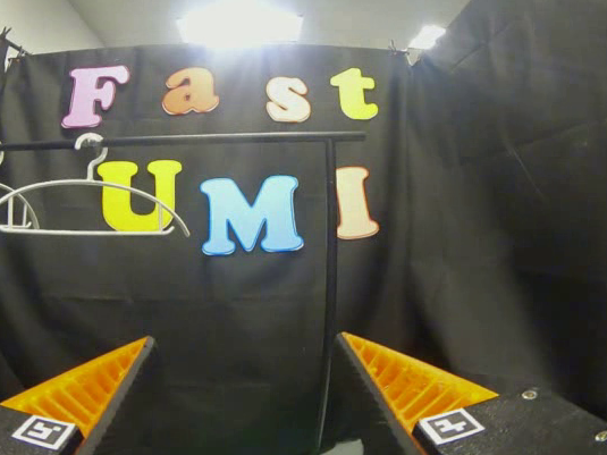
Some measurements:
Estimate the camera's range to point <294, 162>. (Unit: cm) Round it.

128 centimetres

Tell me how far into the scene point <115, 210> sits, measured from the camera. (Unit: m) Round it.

1.15 metres

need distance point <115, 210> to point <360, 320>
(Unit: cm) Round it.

97 centimetres

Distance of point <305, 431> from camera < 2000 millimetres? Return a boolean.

true

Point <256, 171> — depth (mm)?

1259 millimetres

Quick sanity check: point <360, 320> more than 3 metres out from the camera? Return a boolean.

false

